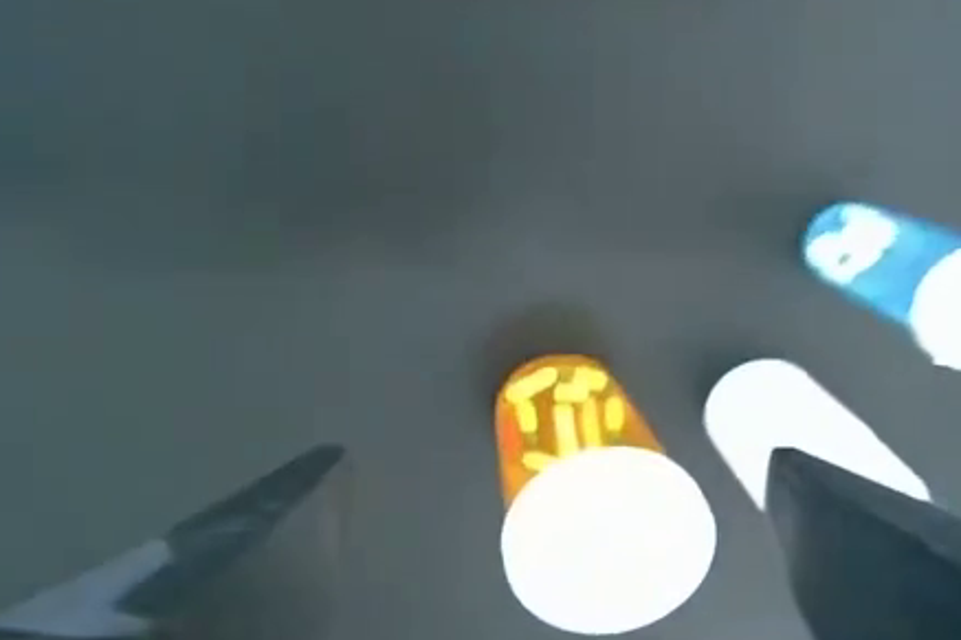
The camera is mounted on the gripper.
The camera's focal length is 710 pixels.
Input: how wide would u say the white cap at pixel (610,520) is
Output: ~4.6 centimeters
